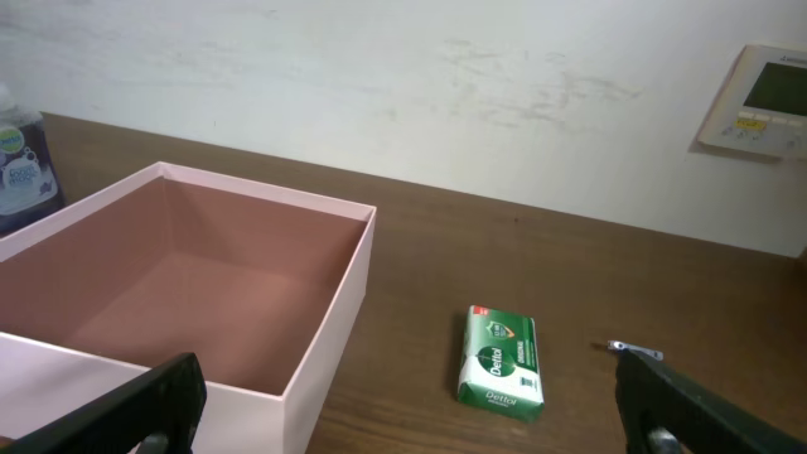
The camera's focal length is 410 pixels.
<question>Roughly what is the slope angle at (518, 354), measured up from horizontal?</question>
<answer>2°</answer>
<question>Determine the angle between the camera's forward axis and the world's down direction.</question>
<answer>61°</answer>
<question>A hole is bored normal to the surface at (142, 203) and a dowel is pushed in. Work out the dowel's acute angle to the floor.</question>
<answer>0°</answer>
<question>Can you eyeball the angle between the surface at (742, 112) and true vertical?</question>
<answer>5°</answer>
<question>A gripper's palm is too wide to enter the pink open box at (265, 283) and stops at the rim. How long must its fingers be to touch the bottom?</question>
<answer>3.6 inches</answer>
